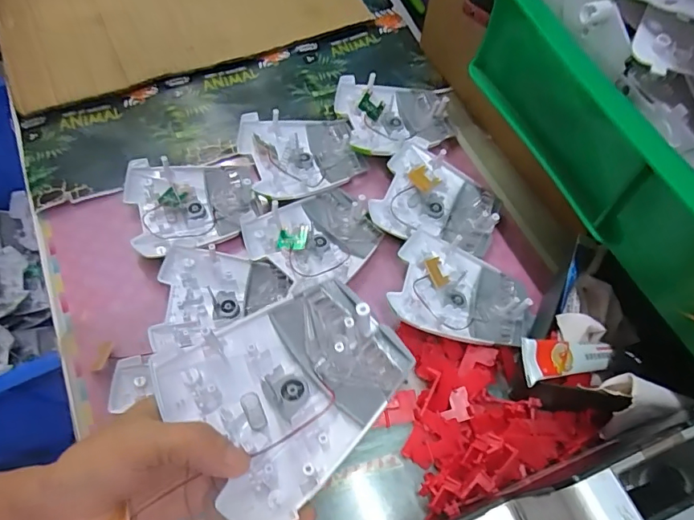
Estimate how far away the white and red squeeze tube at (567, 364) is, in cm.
30.9
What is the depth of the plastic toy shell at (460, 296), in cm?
36.8
